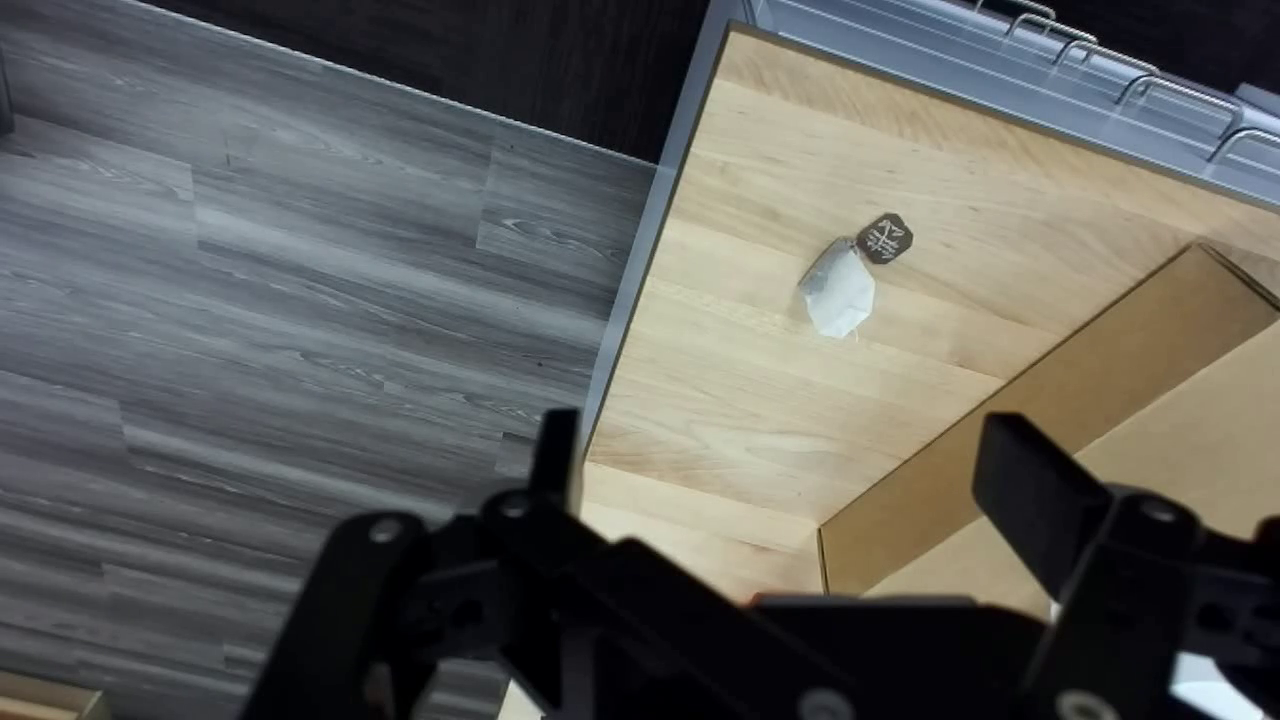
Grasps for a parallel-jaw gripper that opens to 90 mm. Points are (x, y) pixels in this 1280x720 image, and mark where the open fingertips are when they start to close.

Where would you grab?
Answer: [[797, 250], [878, 321]]

